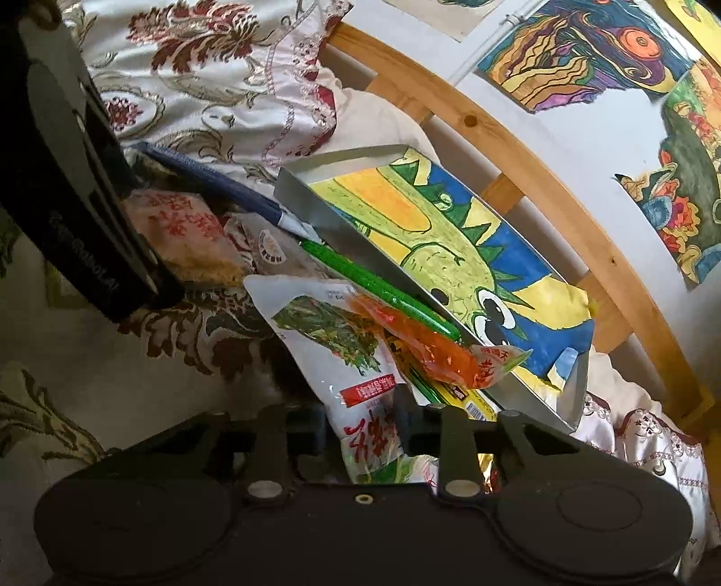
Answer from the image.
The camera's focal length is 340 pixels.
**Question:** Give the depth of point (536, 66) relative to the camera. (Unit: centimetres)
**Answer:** About 39.1 centimetres.

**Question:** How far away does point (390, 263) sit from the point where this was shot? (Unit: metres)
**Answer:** 0.263 metres from the camera.

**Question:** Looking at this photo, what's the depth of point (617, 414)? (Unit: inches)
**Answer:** 12.1 inches.

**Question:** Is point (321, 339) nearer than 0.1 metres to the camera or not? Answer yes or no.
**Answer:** no

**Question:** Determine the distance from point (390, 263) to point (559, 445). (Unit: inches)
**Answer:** Approximately 8.2 inches.

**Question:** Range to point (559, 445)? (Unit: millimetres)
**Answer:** 70 millimetres or so.

